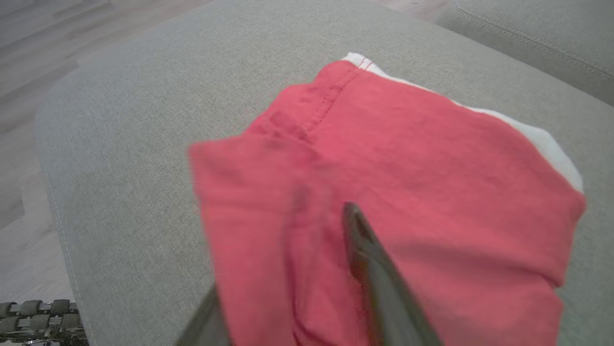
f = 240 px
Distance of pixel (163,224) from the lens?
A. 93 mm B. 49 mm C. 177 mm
C.
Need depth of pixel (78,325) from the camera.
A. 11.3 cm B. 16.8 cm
B.
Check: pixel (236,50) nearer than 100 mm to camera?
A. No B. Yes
A.
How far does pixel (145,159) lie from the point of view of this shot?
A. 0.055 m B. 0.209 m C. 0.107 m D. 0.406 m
B.
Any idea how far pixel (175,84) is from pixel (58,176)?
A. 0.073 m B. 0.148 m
B.
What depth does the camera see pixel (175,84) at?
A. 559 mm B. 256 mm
B.
